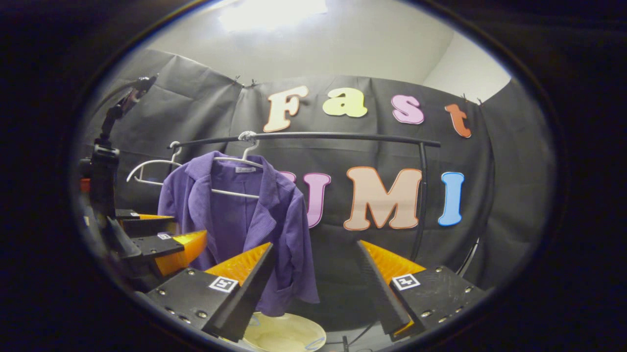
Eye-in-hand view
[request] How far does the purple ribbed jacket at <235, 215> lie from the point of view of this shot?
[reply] Roughly 0.375 metres.
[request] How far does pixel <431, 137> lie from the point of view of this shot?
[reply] Roughly 0.622 metres.
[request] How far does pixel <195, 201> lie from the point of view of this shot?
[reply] Roughly 0.264 metres.
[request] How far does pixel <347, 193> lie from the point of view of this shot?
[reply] Roughly 0.663 metres.
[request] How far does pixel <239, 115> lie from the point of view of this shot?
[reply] Roughly 0.859 metres.
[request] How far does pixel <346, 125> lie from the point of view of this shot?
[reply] Roughly 0.712 metres.
